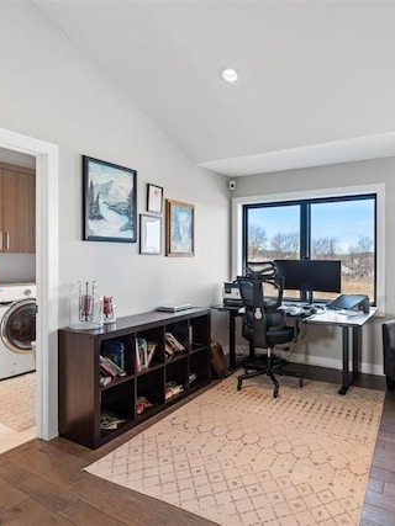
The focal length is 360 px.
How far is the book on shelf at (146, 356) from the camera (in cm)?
300.8
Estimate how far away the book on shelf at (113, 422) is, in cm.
271.7
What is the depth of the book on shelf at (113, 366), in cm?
272.9
